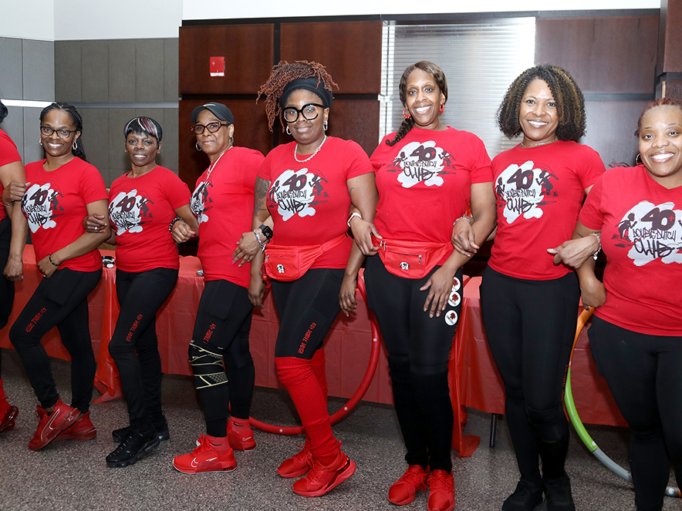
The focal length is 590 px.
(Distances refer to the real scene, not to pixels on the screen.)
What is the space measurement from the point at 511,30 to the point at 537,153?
2.69 metres

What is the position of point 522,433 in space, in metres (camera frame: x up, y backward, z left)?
(-0.68, -2.24, -0.69)

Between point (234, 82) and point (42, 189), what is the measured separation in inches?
96.5

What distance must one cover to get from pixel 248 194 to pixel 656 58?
10.2 ft

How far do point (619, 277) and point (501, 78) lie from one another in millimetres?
2904

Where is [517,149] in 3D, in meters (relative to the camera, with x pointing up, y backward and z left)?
(0.39, -2.14, -0.64)

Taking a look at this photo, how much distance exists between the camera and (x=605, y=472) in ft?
8.96

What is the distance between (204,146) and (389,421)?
1828 mm

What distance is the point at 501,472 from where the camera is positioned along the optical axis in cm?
276

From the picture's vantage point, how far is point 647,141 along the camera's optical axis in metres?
1.80

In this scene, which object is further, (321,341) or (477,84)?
(477,84)

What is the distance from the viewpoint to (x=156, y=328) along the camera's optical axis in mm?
3578

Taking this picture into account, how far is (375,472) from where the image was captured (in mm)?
2733

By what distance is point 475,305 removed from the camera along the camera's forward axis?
2.91 meters

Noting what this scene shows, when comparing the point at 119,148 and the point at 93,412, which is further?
the point at 119,148

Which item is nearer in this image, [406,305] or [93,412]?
[406,305]

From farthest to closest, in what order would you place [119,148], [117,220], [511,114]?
[119,148], [117,220], [511,114]

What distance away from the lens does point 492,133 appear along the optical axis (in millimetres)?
4511

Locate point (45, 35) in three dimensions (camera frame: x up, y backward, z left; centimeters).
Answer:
(228, -618, 305)

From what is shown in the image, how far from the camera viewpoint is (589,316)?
2.69 meters

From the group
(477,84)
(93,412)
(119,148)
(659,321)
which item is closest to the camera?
(659,321)

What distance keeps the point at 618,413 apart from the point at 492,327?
110 cm

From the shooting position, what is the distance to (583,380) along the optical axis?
2842mm
